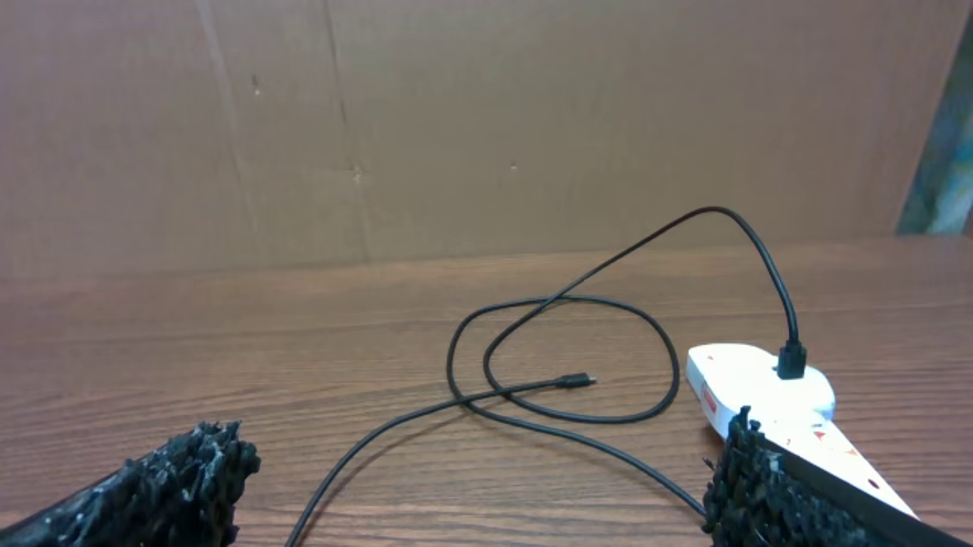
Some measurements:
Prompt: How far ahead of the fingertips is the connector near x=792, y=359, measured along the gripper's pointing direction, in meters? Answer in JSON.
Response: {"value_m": 0.172}

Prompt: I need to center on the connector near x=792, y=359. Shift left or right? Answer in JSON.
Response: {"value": "right"}

